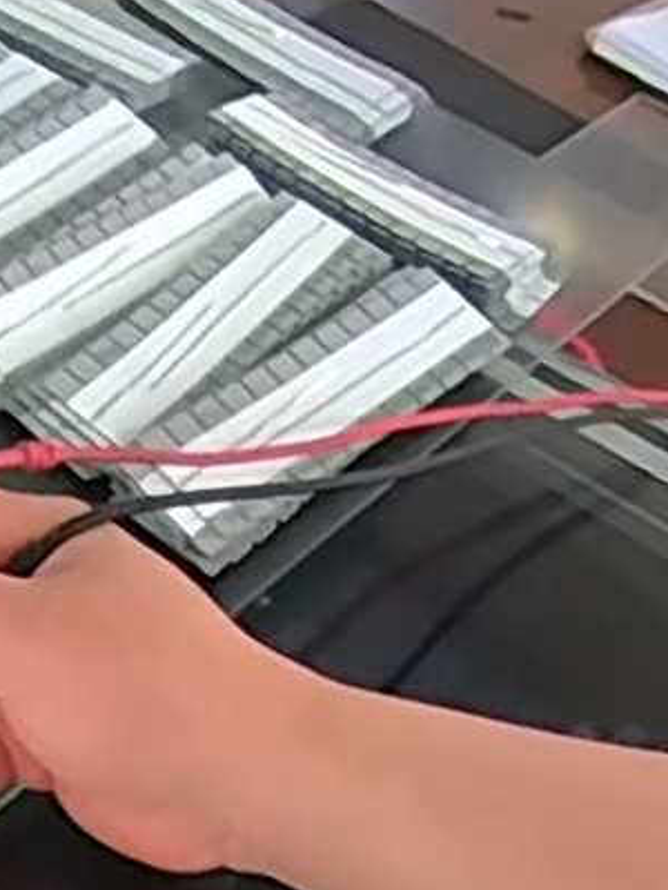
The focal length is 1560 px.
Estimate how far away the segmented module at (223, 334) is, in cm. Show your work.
Opposite edges: (50, 433), (345, 227)
Physical size: about 11.1 cm
Apparent size = sqrt((345 - 50)^2 + (433 - 227)^2) = 360 px
Depth = focal length * physical size / apparent size = 1560 * 11.1 / 360 = 48.1 cm
